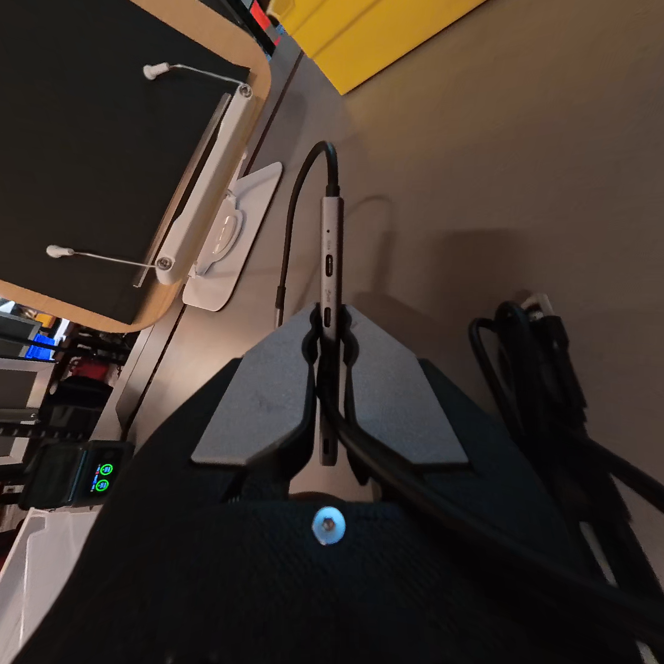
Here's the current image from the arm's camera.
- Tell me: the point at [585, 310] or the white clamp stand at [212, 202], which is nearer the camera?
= point at [585, 310]
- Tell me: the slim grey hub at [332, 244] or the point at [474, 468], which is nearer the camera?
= point at [474, 468]
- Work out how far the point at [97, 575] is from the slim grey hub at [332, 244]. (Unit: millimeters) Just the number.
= 109
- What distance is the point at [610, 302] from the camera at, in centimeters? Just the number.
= 12.0
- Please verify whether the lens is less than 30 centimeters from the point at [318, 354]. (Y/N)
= Y.
